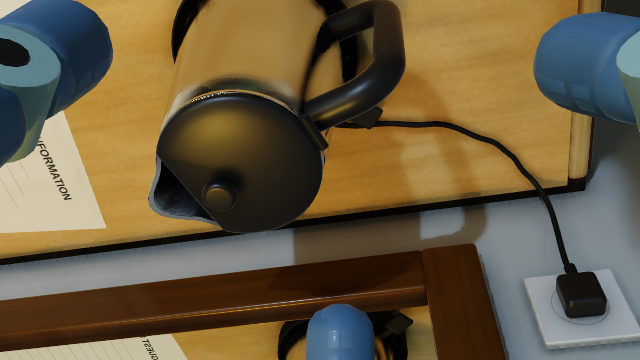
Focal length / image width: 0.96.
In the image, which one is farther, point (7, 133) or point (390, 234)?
point (390, 234)

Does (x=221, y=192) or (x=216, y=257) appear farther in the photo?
(x=216, y=257)

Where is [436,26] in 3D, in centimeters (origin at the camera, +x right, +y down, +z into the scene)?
(11.3, -14.9, 59.4)

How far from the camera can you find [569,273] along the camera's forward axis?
0.579m

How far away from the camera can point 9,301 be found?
69.9 cm

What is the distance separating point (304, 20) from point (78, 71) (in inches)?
16.21

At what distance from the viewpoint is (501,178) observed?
698 millimetres

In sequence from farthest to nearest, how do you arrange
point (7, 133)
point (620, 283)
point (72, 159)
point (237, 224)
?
point (72, 159)
point (620, 283)
point (237, 224)
point (7, 133)

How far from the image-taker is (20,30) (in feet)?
0.330

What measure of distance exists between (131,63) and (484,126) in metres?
0.375

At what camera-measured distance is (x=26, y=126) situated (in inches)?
3.70

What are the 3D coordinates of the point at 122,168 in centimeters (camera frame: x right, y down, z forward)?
(-22.6, -1.3, 70.2)

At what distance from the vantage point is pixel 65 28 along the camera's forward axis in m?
0.106

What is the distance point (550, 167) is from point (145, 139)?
0.452 meters

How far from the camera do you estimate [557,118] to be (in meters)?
0.650

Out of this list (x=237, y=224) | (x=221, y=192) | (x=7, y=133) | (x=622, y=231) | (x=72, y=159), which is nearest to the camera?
(x=7, y=133)

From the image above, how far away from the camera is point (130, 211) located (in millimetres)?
739

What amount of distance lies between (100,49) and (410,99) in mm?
548

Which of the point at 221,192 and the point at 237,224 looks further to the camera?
the point at 237,224

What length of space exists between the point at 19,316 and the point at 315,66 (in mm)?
452

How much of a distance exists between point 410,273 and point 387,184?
0.414 ft

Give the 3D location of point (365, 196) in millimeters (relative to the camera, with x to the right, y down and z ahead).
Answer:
(53, 19, 717)

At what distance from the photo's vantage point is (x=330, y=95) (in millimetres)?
418
